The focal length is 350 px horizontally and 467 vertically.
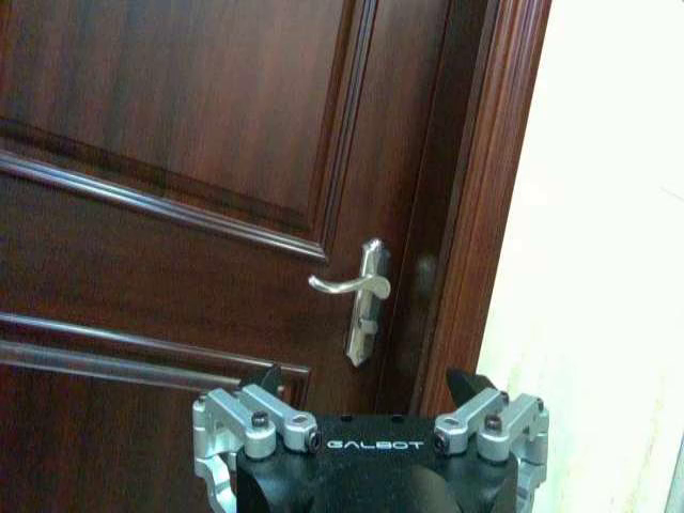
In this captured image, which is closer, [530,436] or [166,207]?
[530,436]

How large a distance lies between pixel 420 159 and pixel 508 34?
17.3 cm

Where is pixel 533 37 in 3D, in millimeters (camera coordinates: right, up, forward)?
(255, 230, 469)

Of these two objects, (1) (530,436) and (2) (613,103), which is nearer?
(1) (530,436)

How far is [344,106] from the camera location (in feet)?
1.704

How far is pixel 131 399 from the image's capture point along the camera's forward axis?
0.483 m

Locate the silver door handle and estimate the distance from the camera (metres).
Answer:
(358, 291), 0.537 metres

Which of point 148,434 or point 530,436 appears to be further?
point 148,434

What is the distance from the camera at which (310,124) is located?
0.509 m

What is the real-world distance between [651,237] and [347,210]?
51.2cm

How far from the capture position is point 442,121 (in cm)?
51.9

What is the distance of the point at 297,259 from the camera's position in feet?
1.718

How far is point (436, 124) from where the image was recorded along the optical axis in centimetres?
53.6

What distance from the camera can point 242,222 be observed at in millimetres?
500

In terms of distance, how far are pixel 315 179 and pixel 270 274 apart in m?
0.125

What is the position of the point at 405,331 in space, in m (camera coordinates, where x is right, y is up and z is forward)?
(0.089, -0.079, 0.527)

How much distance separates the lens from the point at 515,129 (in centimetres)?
46.5

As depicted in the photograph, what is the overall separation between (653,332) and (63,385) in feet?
3.037
